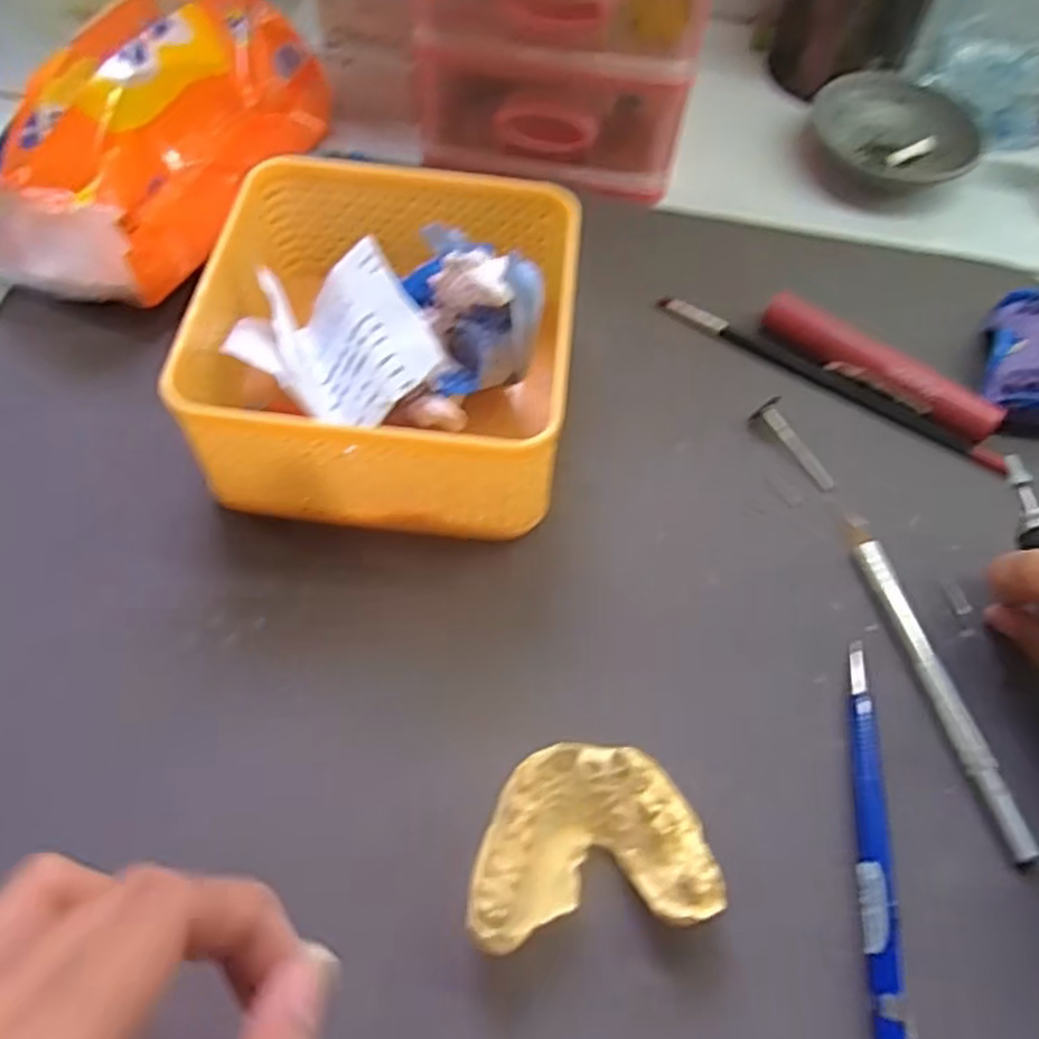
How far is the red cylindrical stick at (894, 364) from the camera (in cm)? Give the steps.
Edge pixels: (766, 306), (997, 430)
Real span parallel to the image plane ≈ 11.3 cm
Span in pixels = √((997 − 766)² + (430 − 306)²) = 262 px
Focal length ≈ 800 px
Depth = focal length × real span ÷ span in pixels = 800 × 11.3 ÷ 262 = 34.5 cm
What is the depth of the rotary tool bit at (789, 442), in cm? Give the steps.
Edge pixels: (768, 399), (829, 492)
Real span parallel to the image plane ≈ 4.6 cm
Span in pixels = √((829 − 768)² + (492 − 399)²) = 111 px
Depth = focal length × real span ÷ span in pixels = 800 × 4.6 ÷ 111 = 33.2 cm
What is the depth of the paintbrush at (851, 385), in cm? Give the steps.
Edge pixels: (668, 298), (1005, 458)
Real span parallel to the image plane ≈ 16.4 cm
Span in pixels = √((1005 − 668)² + (458 − 298)²) = 373 px
Depth = focal length × real span ÷ span in pixels = 800 × 16.4 ÷ 373 = 35.2 cm
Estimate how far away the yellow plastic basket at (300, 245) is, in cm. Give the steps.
Edge pixels: (162, 366), (571, 366)
Real span parallel to the image plane ≈ 15.9 cm
Span in pixels = 571 − 162 = 409 px
Depth = focal length × real span ÷ span in pixels = 800 × 15.9 ÷ 409 = 31.1 cm
